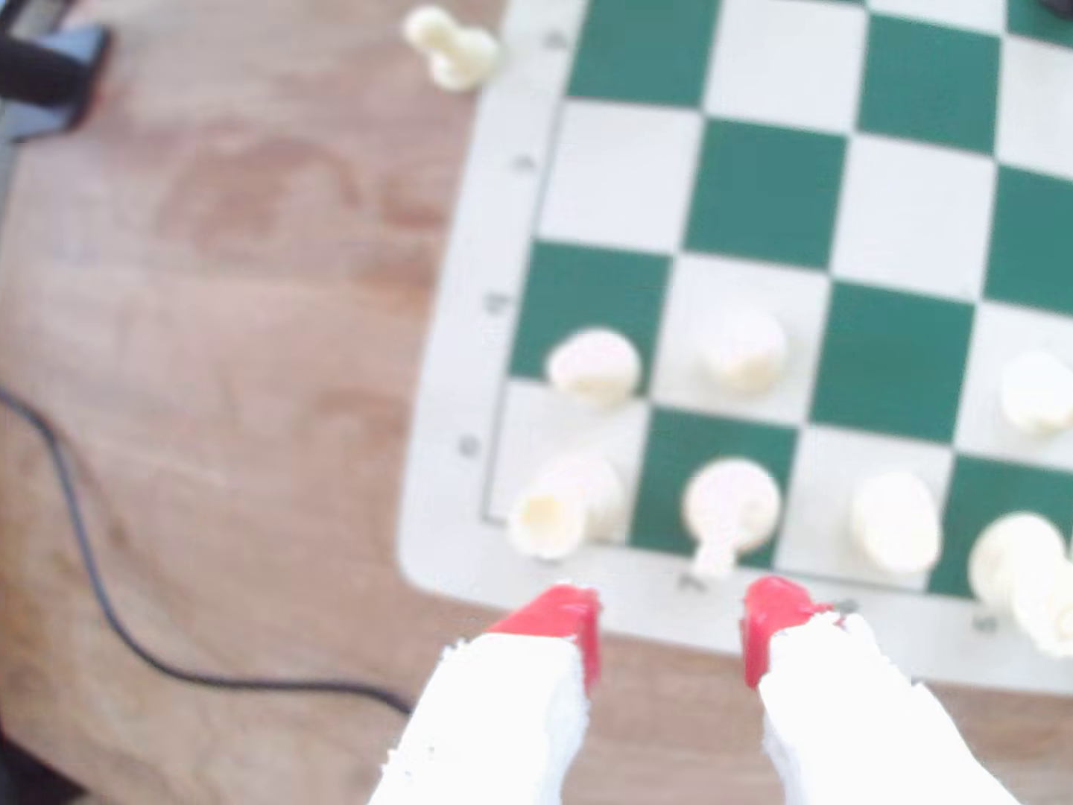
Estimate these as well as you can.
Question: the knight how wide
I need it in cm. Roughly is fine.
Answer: roughly 2 centimeters

